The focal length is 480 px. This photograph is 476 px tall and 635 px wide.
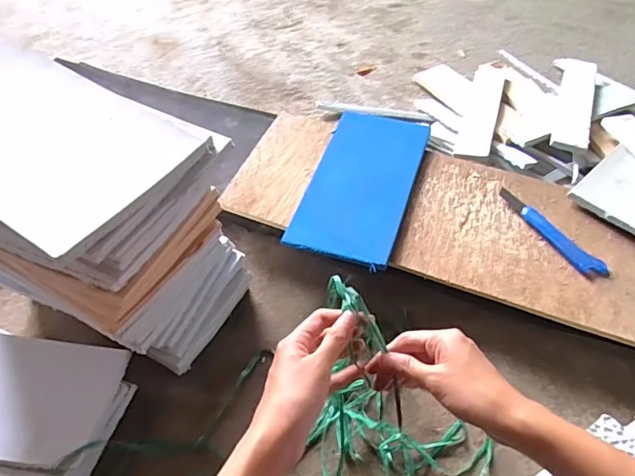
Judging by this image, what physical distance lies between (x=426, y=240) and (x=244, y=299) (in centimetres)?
27.6

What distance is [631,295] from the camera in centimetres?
57.5

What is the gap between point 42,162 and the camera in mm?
420

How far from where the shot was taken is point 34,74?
1.594 feet

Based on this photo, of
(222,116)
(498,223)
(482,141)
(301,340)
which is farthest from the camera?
(222,116)

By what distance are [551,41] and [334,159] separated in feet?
1.99

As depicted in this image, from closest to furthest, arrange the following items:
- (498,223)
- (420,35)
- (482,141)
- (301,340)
(301,340) < (498,223) < (482,141) < (420,35)

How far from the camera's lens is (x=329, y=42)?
1.05m

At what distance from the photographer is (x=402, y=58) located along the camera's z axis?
3.352 ft

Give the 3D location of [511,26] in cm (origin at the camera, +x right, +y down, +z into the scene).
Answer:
(42.9, -46.7, 102.4)

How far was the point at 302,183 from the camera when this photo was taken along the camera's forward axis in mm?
741

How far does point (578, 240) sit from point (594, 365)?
0.17 meters

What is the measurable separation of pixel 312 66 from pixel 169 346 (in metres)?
0.68

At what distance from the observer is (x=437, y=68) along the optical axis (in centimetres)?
97.2

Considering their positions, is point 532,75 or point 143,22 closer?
point 532,75

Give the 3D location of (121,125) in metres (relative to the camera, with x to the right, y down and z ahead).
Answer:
(-0.177, -0.102, 0.445)

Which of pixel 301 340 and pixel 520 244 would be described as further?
pixel 520 244

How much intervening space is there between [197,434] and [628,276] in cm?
58.7

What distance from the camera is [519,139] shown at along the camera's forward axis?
30.13 inches

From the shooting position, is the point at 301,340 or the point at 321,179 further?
the point at 321,179

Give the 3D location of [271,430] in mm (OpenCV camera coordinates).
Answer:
(-29, 123, 306)

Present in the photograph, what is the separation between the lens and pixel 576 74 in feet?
2.85

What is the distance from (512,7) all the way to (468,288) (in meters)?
0.81
